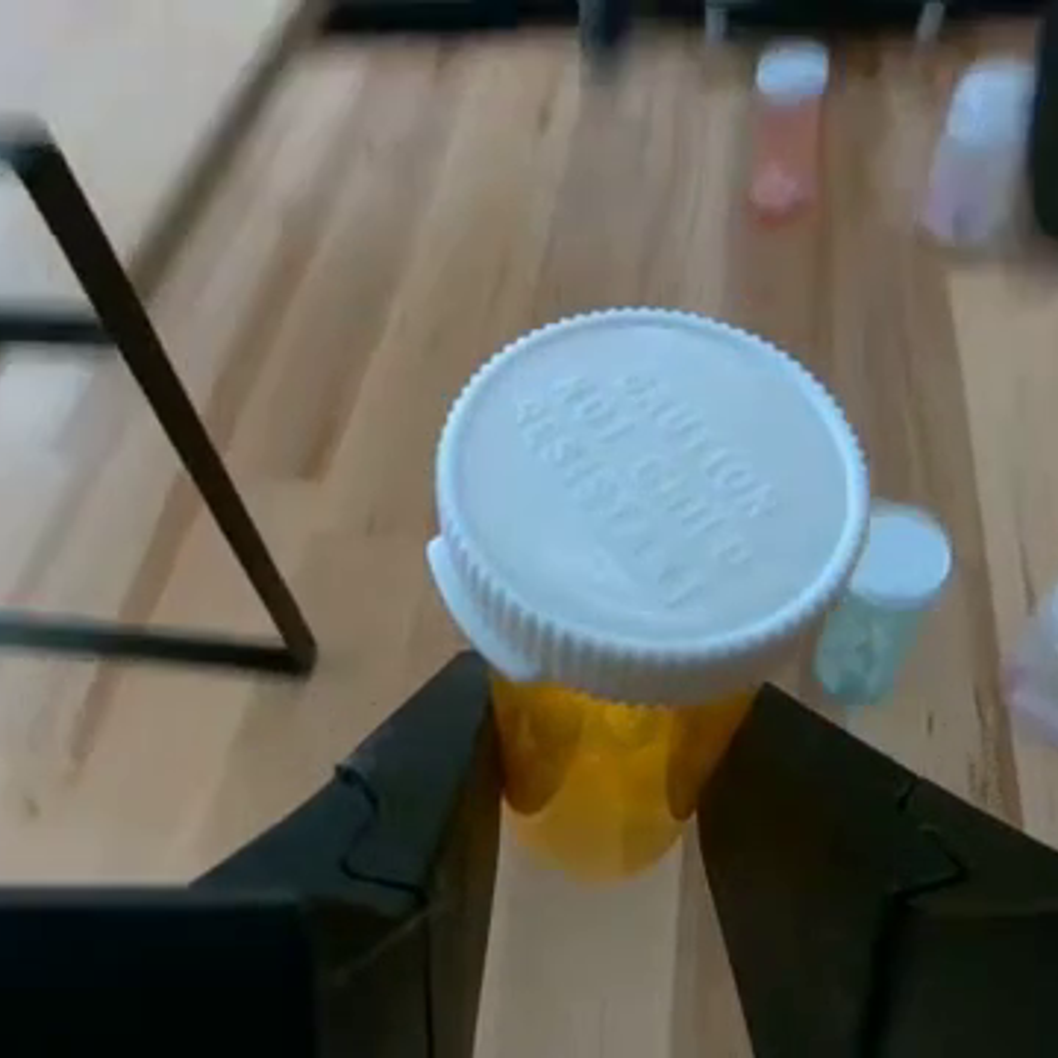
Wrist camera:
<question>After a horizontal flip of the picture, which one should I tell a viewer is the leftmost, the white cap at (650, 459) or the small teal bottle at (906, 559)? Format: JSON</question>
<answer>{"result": "the small teal bottle"}</answer>
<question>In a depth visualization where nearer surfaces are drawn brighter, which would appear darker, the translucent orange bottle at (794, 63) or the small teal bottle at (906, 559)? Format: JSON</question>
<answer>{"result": "the translucent orange bottle"}</answer>
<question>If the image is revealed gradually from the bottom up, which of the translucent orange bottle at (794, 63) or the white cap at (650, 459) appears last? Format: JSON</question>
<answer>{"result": "the translucent orange bottle"}</answer>
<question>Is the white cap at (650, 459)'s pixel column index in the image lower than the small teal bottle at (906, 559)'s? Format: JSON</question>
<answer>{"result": "yes"}</answer>
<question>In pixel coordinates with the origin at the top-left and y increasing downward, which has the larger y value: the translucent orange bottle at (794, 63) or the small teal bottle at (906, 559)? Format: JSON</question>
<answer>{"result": "the small teal bottle"}</answer>
